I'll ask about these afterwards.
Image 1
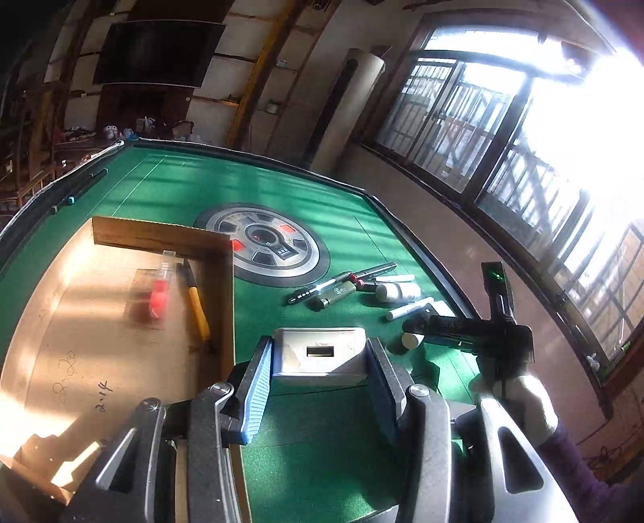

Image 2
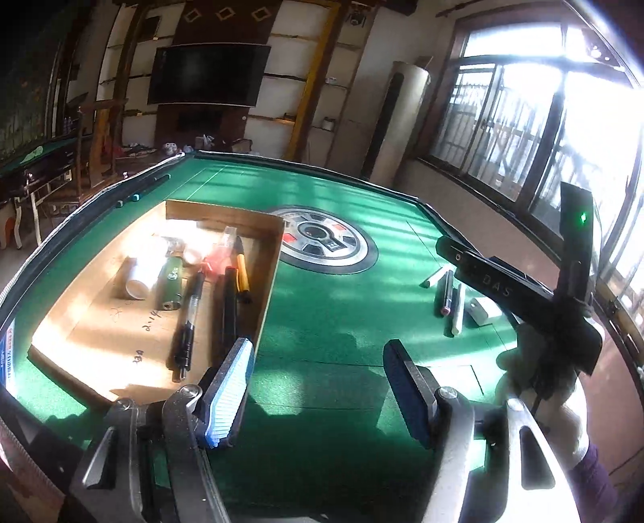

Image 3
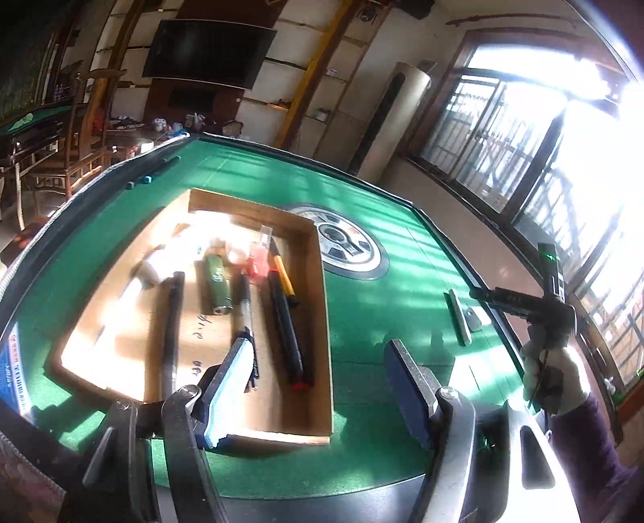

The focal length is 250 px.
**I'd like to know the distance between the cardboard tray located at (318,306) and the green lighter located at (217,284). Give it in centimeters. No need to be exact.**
11

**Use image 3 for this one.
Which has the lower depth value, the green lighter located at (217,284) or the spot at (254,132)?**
green lighter located at (217,284)

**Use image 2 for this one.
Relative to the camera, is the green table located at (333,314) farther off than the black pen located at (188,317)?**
Yep

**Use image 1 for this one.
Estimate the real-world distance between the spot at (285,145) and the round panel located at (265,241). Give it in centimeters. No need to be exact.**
214

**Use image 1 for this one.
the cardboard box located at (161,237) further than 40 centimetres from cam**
Nope

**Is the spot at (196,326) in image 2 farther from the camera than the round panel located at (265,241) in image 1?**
Nope

